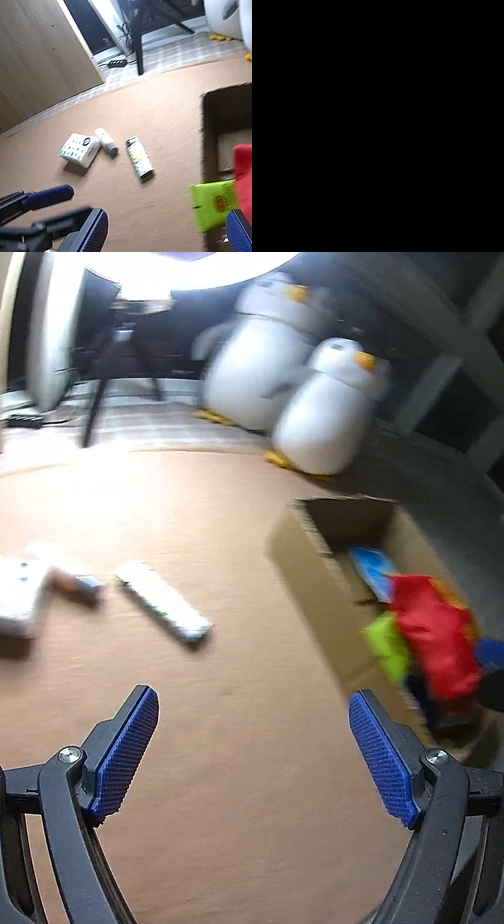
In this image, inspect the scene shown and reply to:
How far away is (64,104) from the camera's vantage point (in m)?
0.63

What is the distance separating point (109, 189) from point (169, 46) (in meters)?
0.40

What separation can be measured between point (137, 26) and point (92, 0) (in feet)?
0.53

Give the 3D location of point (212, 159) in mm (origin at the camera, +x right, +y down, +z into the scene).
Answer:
(102, 40, 239)

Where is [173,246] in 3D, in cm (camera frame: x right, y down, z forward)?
(5.3, 14.4, 22.7)

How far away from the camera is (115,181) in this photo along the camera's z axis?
0.34 metres

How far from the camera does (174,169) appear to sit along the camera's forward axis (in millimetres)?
296

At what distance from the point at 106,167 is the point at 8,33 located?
50.5cm

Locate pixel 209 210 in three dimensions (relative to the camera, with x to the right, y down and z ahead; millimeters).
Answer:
(72, 73, 169)

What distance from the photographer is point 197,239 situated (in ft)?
0.71

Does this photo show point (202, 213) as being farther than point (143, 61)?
No

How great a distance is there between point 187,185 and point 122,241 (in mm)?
121

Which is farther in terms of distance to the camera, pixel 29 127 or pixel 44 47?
pixel 29 127

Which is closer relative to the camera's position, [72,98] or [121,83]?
[121,83]

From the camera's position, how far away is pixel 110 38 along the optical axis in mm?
639

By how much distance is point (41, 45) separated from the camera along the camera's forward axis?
545mm

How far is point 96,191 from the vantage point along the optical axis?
13.68 inches

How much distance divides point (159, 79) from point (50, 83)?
0.34 metres

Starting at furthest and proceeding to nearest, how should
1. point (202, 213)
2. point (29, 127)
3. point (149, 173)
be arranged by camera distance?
point (29, 127), point (149, 173), point (202, 213)

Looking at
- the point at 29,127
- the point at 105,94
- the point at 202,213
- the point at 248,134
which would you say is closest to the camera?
the point at 202,213

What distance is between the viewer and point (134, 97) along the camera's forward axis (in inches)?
17.96

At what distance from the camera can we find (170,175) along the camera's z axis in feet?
0.96

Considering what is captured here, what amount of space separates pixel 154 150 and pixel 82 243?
266 millimetres
